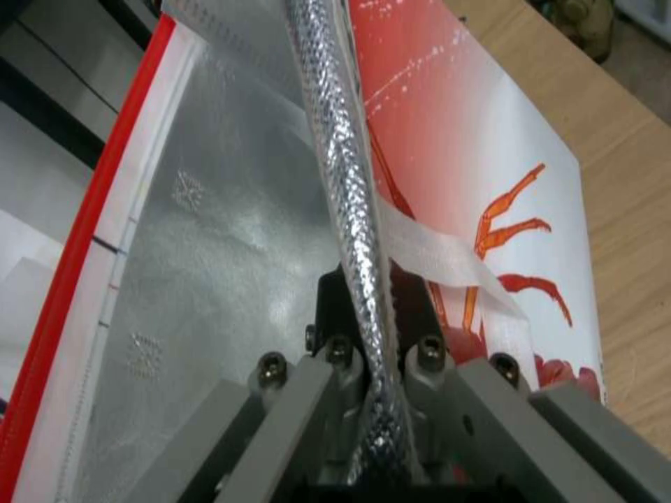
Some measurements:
Prompt: Camera distance of pixel (621, 352)? Measure in millimetres.
Response: 248

Prompt: As seen in the photo, which lies farther from the camera: pixel (532, 61) or pixel (653, 405)?
Response: pixel (532, 61)

Prompt: Is pixel (90, 100) nearer the camera than pixel (548, 44) is? Answer yes or no.
Response: No

Prompt: Less than 200 millimetres from the camera: is that where pixel (588, 112) is? Answer yes or no.
Response: No

Prompt: Depth estimate for pixel (658, 178), please. Measure in millimetres.
Response: 274

